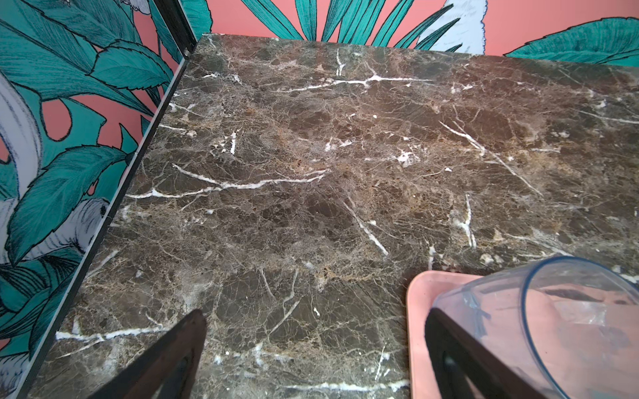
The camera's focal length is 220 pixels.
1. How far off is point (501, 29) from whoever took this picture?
Around 41.0cm.
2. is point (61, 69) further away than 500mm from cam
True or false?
false
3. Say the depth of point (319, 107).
About 38.2cm from the camera.
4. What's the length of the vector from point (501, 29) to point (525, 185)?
About 28.6cm apart.
